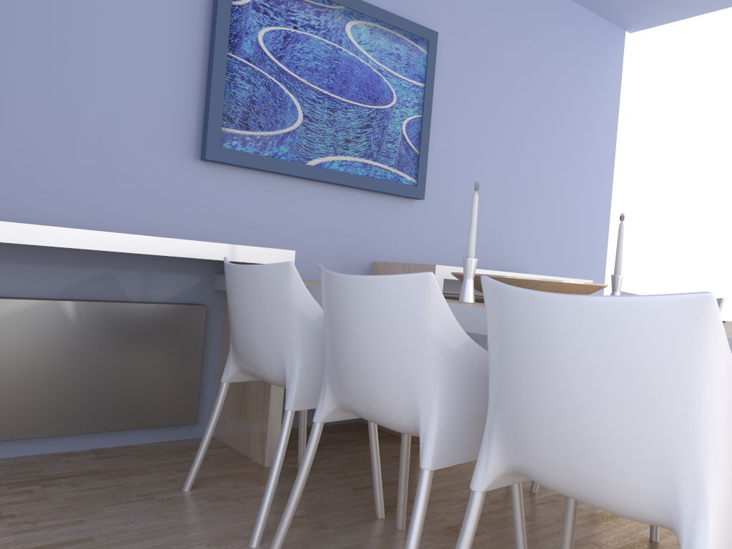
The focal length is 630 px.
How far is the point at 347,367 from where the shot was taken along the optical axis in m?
1.54

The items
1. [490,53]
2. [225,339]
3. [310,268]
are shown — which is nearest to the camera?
[225,339]

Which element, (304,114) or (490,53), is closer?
(304,114)

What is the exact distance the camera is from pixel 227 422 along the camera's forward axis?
270cm

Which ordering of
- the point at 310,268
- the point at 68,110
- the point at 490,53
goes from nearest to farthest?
the point at 68,110
the point at 310,268
the point at 490,53

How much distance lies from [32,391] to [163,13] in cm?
155

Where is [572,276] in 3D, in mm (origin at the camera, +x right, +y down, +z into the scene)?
(1431, 12, 4398)

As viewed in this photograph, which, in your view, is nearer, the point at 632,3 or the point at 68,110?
the point at 68,110

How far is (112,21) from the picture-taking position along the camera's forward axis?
2.45 m

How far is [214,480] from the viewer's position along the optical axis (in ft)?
7.36

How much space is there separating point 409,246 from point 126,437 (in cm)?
170

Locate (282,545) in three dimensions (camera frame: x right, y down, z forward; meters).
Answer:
(-0.23, 0.76, 1.77)

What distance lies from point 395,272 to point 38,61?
1765 millimetres

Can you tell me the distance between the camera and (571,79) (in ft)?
14.0

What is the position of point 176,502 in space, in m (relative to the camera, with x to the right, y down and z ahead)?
(-0.60, 0.72, 2.02)

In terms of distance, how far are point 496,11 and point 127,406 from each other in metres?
2.99

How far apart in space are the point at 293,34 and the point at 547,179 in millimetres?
2056

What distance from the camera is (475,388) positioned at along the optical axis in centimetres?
145

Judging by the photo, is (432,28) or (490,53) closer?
(432,28)

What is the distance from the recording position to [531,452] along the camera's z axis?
1139 mm

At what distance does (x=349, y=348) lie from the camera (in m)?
1.52

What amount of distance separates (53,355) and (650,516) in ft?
6.75

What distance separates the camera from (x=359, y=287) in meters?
1.46
